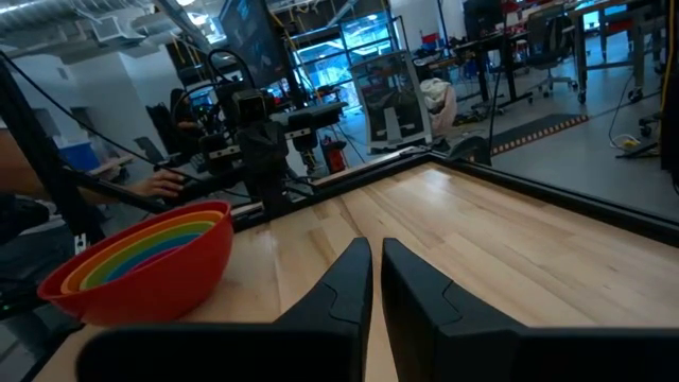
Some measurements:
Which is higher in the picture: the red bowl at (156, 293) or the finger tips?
The finger tips.
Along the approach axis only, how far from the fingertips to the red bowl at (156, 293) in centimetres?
Roughly 24.7 cm.
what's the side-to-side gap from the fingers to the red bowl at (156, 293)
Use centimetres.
Left 23.3 cm.
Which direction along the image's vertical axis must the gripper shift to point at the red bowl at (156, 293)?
Down.
